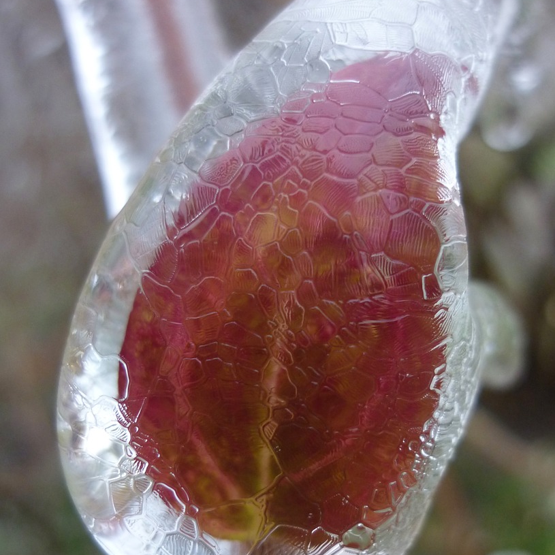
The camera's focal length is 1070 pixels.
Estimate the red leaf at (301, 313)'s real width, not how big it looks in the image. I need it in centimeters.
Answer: 2.1 cm.
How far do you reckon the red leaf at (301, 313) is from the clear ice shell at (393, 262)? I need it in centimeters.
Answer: 0.7 cm.
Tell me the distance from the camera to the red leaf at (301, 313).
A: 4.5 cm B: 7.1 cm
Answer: B: 7.1 cm
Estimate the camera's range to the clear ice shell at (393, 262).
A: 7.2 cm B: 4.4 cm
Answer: A: 7.2 cm
